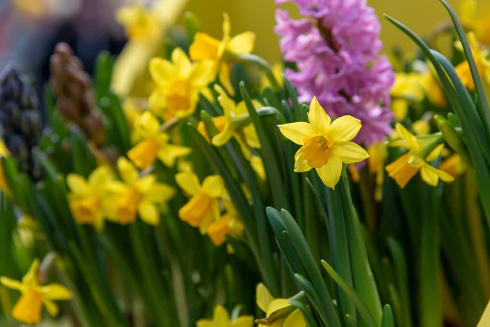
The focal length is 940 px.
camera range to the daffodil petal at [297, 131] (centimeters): 55.3
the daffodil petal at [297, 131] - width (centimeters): 1.3
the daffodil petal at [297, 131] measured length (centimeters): 2.1
